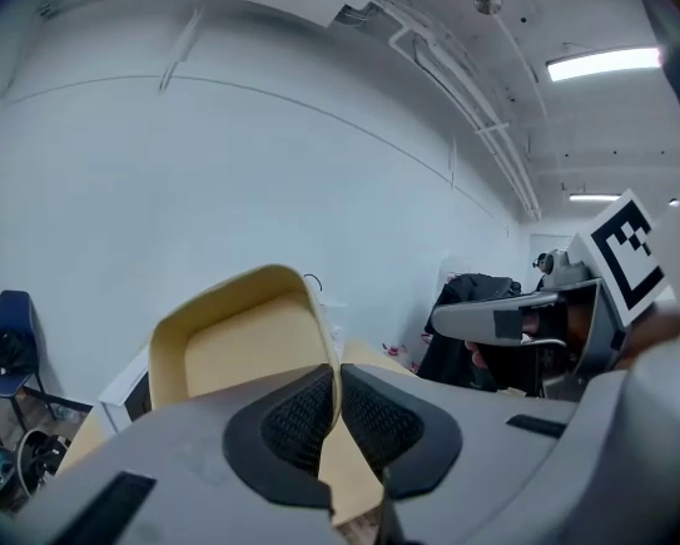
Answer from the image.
What is the distance between the camera and point (402,313)? Report lengths in cm. Round it.
160
Which is nearest the camera out of point (238,223) and point (343,288)?
point (238,223)
i need the depth for point (207,132)
Report lengths in cm. Round it.
71
Please report the distance between the lens and point (184,268). Report lengths in cm. Round it.
76
Where along the depth axis is point (476,199), counting from the camera? Report lengths in cm. Round it.
217
Q: distance between point (207,132) and point (343,288)? Report lengths in cm. Round it.
122
How distant is point (476,199) from point (298,108)? Report lengths in cm. Round it.
243
Depth estimate for point (298,108), please. Report lengths in cm. Round it.
93
